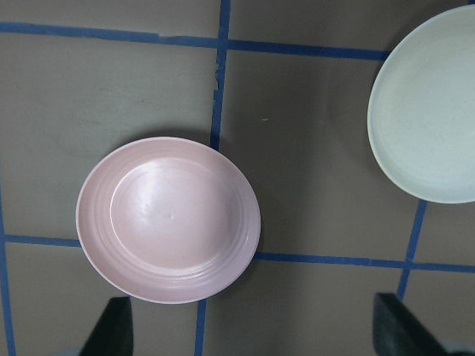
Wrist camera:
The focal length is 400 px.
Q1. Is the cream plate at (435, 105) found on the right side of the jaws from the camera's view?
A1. yep

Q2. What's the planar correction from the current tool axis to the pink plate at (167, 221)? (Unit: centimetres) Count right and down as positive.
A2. -7.4, 4.5

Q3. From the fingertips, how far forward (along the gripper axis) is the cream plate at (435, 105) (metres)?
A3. 0.266

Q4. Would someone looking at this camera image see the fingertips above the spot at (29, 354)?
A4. yep

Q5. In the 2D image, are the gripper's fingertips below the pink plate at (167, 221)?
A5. yep

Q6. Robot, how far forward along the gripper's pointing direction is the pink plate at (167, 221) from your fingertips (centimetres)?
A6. 29.4

